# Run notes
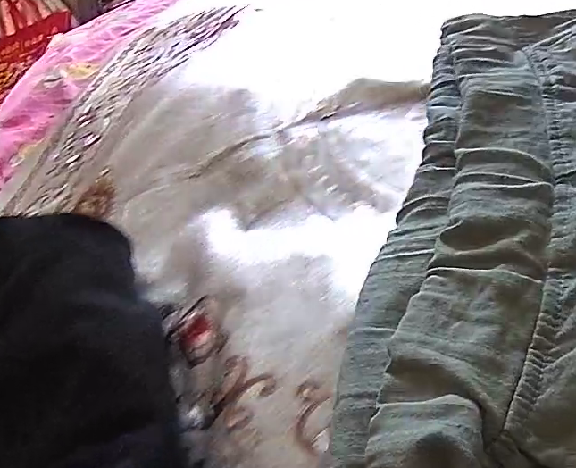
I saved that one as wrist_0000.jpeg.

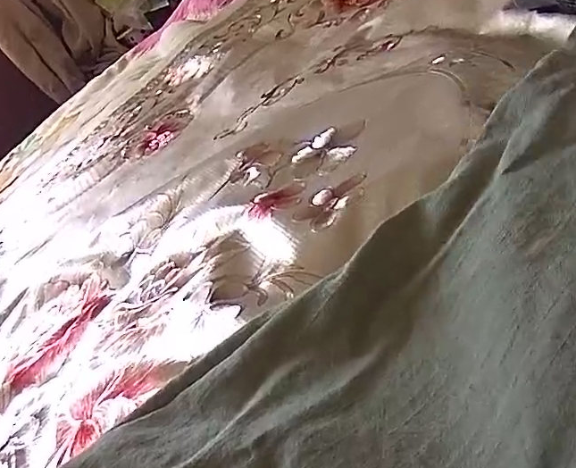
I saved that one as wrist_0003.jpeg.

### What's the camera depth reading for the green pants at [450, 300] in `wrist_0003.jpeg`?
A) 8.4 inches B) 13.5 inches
A

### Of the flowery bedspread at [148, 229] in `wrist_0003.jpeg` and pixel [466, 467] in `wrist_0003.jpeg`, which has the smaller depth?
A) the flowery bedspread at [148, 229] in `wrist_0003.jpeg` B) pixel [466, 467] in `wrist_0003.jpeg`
B

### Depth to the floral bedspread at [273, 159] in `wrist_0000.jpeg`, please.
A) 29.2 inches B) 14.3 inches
B

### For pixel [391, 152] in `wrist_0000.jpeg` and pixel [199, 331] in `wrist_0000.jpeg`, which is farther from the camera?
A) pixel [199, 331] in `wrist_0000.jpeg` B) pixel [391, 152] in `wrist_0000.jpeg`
B

